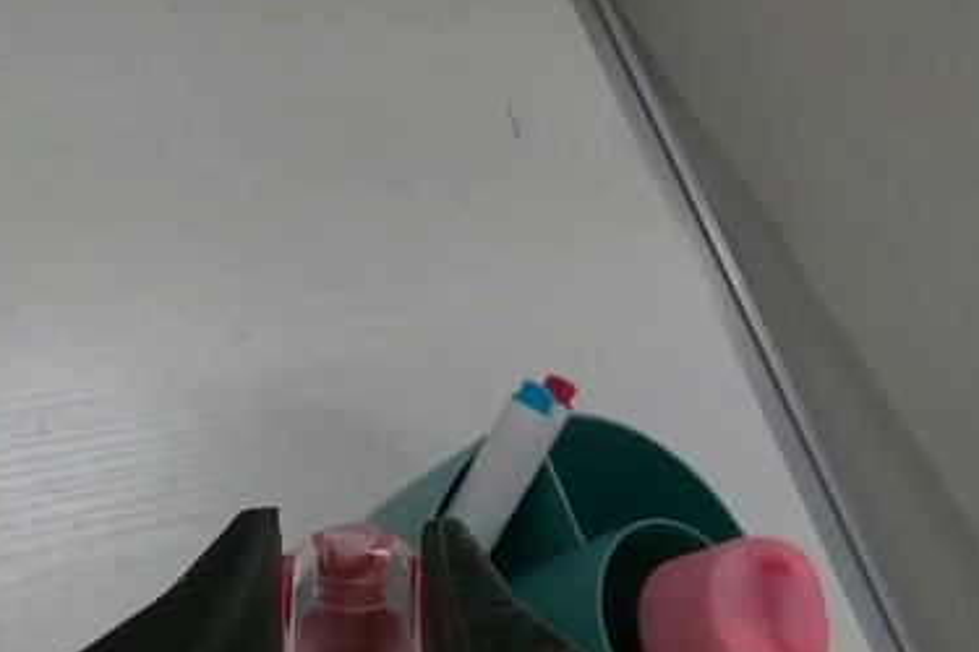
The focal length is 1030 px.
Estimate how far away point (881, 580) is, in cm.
57.0
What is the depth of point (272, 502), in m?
0.372
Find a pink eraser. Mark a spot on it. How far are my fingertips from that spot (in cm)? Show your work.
Where the fingertips would meet: pixel (353, 535), depth ≈ 14.9 cm
Pink eraser: pixel (732, 616), depth ≈ 25.2 cm
Ahead = object depth - fingertip depth = 25.2 - 14.9 = 10.3 cm
Right of the fingertips ≈ 9.0 cm
Down from the fingertips ≈ 3.1 cm
Distance = sqrt(ahead^2 + right^2 + down^2) = sqrt(10.3^2 + 9.0^2 + 3.1^2) = 14.0 cm
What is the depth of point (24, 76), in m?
0.385
